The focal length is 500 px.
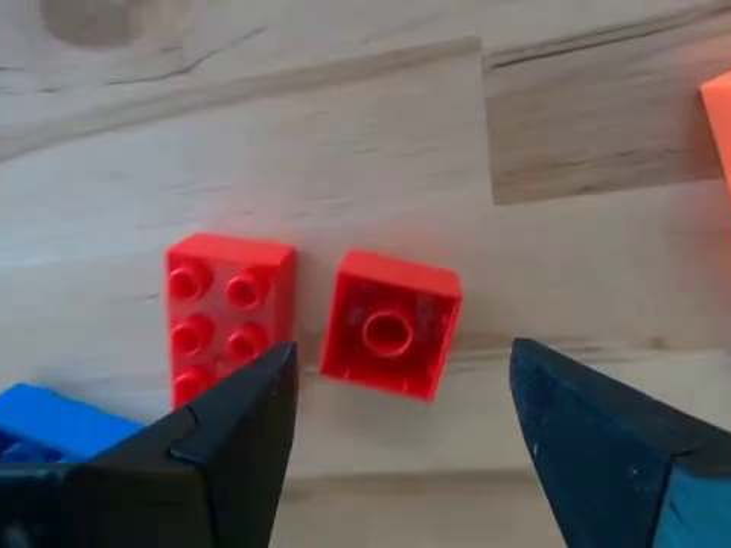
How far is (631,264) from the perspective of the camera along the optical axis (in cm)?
13.9

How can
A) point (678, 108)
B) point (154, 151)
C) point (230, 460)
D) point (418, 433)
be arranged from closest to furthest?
1. point (230, 460)
2. point (678, 108)
3. point (154, 151)
4. point (418, 433)

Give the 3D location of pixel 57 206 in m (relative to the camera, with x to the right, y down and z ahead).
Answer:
(-0.098, -0.022, 0.155)

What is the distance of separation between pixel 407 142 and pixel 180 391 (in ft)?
0.320

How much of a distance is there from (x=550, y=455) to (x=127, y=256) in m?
0.136

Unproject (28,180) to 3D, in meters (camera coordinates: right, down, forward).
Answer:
(-0.106, -0.029, 0.154)

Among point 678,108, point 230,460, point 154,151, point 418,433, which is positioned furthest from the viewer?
point 418,433

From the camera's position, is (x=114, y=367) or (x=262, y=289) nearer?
(x=262, y=289)

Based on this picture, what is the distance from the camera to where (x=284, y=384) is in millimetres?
91

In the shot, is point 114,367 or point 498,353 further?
point 114,367

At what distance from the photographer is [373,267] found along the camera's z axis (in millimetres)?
138

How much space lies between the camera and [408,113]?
133 mm

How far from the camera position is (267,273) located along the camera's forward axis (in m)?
0.134

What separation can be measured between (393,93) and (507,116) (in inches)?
1.21

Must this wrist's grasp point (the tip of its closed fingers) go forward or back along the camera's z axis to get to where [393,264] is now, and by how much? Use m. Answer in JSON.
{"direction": "forward", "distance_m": 0.032}

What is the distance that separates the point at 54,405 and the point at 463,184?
0.154 metres

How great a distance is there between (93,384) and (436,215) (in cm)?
13.6

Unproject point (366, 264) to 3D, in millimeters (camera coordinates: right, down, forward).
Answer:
(0, -3, 138)

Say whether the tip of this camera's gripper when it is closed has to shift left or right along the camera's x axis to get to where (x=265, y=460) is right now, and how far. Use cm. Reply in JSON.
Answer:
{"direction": "left", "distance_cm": 2.6}

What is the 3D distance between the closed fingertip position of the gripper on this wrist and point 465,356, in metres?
0.050

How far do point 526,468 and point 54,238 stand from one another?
0.173m

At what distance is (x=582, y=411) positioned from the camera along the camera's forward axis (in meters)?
0.076

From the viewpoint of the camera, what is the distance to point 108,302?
0.164 meters

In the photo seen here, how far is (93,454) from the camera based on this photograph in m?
0.155

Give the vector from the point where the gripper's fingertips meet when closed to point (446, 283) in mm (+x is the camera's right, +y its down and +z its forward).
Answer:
(12, -16, 26)

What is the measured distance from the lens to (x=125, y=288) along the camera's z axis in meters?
0.162

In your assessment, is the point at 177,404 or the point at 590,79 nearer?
the point at 590,79
